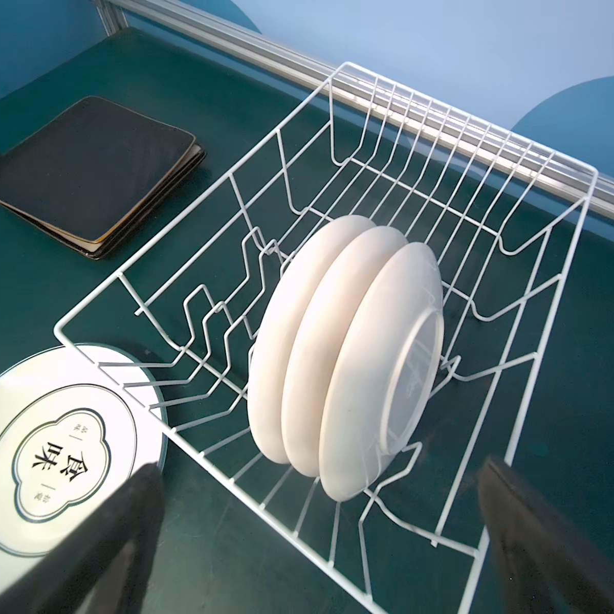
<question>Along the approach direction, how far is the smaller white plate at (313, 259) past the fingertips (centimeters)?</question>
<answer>That'd be 14.9 cm.</answer>
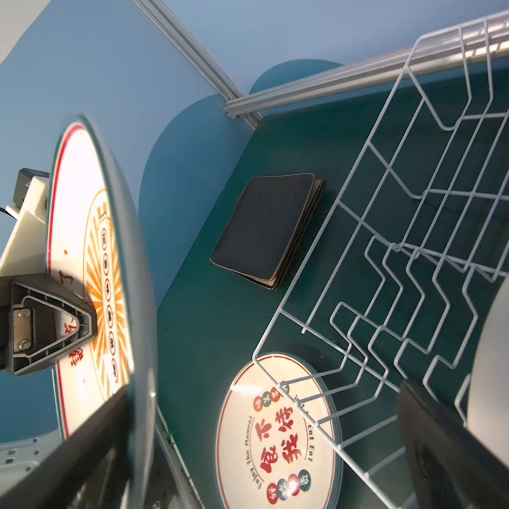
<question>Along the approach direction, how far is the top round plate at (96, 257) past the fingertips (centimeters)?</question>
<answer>That'd be 8.7 cm.</answer>
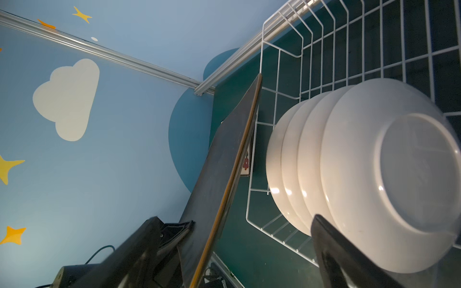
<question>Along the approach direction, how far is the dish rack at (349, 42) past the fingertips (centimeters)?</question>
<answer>That'd be 30.4 cm.</answer>
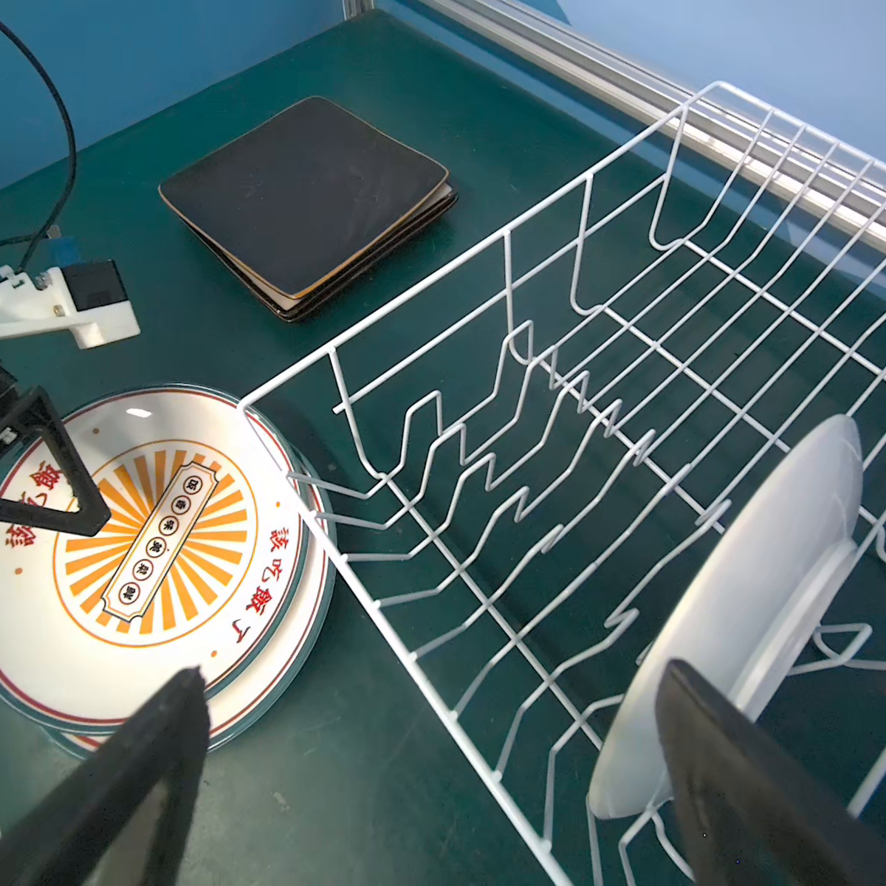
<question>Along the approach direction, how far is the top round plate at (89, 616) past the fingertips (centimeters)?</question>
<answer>That'd be 16.3 cm.</answer>
